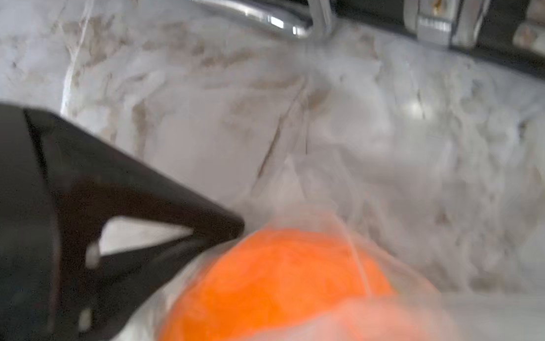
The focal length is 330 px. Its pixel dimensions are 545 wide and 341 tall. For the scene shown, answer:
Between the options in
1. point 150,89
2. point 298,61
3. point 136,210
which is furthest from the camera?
point 150,89

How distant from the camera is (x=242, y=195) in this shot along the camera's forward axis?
0.524ft

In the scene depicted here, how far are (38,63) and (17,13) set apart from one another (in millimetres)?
58

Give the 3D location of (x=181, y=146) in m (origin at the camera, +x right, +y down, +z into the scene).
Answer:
(-0.048, -0.011, 0.182)

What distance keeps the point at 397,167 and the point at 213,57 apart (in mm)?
116

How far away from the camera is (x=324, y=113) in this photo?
0.522ft

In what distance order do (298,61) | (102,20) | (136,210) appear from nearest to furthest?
(136,210), (298,61), (102,20)

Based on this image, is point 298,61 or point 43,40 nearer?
point 298,61

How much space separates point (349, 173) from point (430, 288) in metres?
0.054

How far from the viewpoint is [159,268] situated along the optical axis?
0.389 ft

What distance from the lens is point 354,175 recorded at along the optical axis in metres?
0.144

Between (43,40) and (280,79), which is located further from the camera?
(43,40)

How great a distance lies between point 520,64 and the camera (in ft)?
0.413

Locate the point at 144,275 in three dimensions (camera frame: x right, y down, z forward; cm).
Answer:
(-4.4, 3.4, 11.4)

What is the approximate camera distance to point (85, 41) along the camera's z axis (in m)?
0.237

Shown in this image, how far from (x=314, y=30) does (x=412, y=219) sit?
0.092 m

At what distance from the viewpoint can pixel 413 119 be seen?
0.143 metres

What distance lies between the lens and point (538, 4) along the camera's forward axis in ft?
0.336

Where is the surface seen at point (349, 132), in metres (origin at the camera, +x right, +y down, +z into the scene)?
(0.035, -0.015, 0.151)

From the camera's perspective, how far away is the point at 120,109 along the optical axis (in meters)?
0.206

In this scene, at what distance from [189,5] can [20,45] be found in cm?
13.9

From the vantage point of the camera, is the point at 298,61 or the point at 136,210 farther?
the point at 298,61

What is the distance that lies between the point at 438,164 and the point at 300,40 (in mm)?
90
